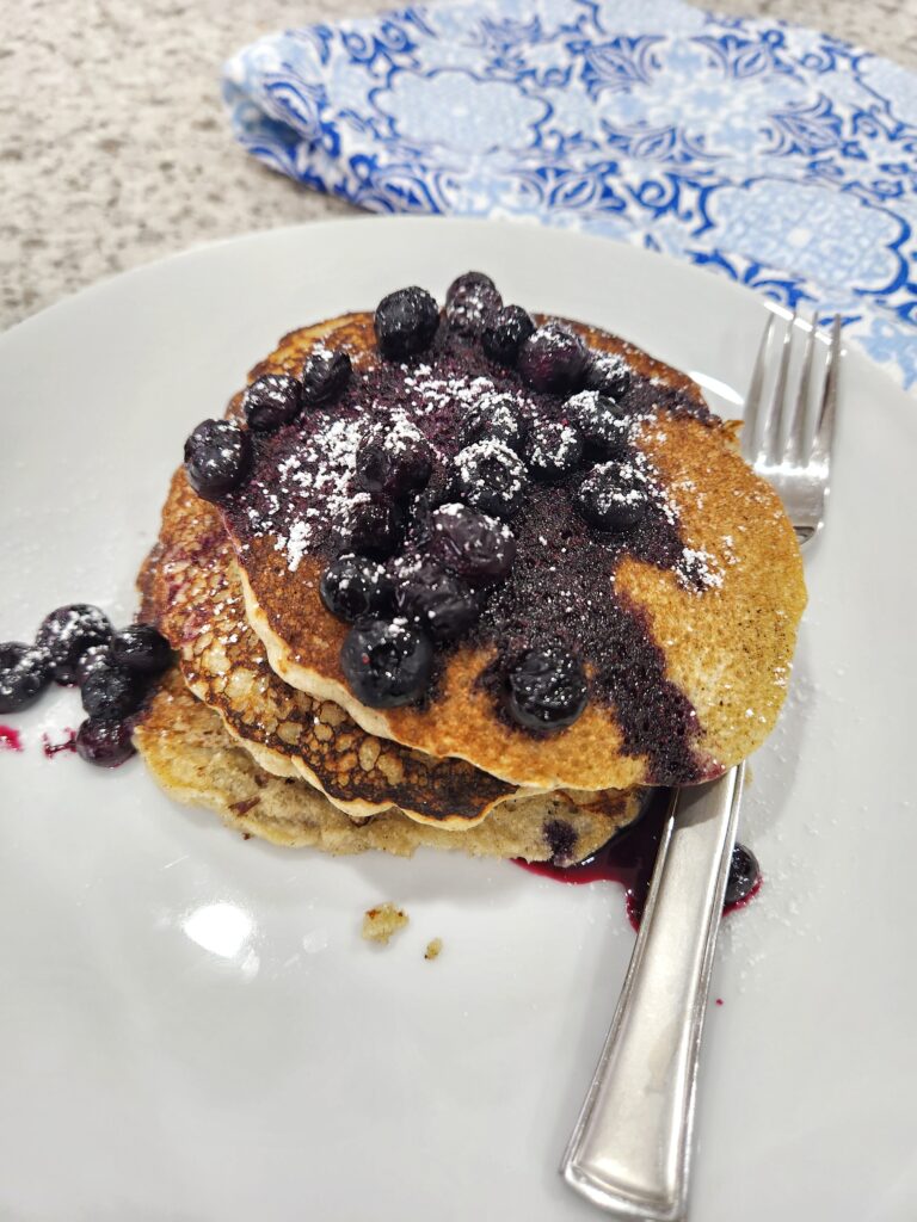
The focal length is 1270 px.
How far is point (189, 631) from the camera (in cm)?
23.1
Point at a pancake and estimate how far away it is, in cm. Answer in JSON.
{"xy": [564, 582], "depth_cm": 21.1}
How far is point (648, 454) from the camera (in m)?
0.236
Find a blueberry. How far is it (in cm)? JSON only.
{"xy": [387, 664], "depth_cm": 19.5}
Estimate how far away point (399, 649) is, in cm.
19.6
